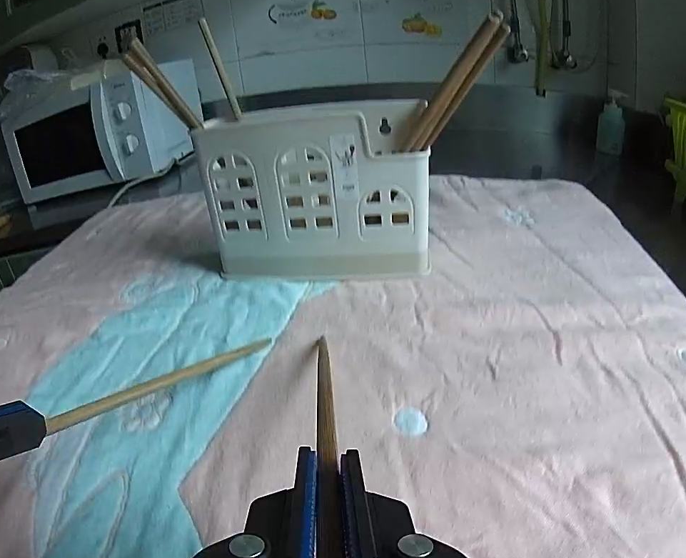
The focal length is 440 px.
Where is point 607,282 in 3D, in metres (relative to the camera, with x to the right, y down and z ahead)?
(0.242, -0.006, 0.352)

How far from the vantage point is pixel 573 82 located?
981 millimetres

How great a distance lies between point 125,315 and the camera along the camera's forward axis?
36.5 centimetres

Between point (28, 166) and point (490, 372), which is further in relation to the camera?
point (28, 166)

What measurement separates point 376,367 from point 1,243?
0.955 metres

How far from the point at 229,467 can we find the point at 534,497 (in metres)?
0.165

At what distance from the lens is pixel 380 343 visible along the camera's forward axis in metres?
0.304

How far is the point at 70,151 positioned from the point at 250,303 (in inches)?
31.78

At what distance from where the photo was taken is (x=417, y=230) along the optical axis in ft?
1.187

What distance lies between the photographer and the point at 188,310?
0.366 metres

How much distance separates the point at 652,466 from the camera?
0.613ft

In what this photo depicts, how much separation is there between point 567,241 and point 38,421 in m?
0.476

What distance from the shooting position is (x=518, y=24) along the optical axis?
3.059 ft

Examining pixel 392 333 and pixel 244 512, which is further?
pixel 392 333

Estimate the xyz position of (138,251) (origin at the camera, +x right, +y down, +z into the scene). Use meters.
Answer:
(-0.247, -0.041, 0.495)

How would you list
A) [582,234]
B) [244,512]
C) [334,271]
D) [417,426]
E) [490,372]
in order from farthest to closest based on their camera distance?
[582,234] → [334,271] → [490,372] → [417,426] → [244,512]

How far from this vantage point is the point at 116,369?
30.2 cm

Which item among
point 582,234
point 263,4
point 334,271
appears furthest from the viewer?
point 263,4

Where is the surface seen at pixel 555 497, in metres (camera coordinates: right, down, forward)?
(0.110, 0.105, 0.184)

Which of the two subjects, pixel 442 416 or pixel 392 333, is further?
pixel 392 333

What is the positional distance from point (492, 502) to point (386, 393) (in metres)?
0.097

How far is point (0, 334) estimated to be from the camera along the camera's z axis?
0.364m

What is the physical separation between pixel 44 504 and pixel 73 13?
1118 mm
